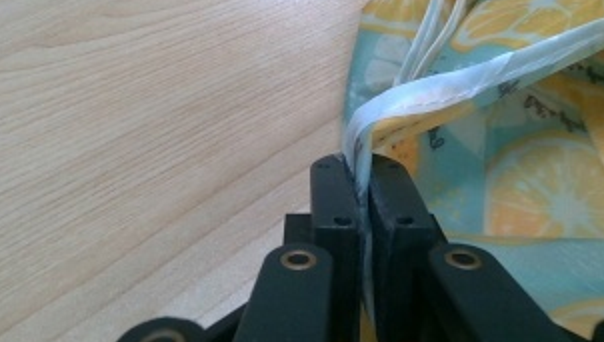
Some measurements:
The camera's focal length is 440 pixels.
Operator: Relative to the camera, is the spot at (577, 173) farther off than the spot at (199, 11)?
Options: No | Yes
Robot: No
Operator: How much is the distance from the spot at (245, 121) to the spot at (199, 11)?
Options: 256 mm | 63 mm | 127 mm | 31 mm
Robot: 63 mm
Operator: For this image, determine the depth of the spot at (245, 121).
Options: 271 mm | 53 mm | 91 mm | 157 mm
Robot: 157 mm
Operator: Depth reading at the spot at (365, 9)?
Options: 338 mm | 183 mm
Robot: 183 mm
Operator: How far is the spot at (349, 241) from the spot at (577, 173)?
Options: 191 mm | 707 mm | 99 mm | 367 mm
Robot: 99 mm
